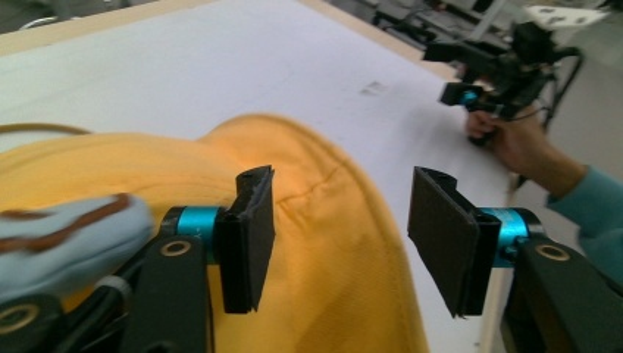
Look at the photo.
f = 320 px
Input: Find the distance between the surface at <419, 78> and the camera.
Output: About 0.508 m
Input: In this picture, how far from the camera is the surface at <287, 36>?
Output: About 0.489 m
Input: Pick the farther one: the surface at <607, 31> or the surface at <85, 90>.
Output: The surface at <607, 31>
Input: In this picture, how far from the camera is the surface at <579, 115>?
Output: About 2.158 m
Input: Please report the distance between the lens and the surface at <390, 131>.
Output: About 0.396 m
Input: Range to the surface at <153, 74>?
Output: About 0.352 m
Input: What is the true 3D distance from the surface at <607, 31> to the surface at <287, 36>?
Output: About 3.633 m
